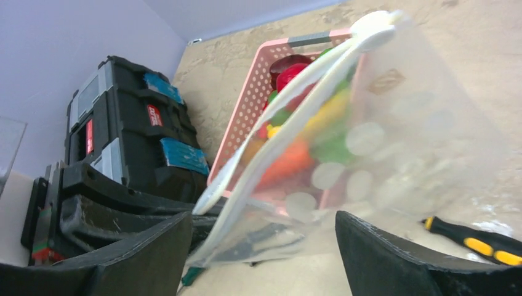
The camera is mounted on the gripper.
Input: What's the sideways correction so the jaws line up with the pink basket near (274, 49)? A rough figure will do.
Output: 1 in to the right
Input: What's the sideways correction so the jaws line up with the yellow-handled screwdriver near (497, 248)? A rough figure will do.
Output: 9 in to the right
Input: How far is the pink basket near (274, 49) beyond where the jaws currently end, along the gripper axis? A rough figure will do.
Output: 16 in
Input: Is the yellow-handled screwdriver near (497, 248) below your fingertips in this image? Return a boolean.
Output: true
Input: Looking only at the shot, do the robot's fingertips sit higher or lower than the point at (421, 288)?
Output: higher
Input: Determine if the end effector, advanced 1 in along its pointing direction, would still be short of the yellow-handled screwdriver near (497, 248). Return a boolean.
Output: true
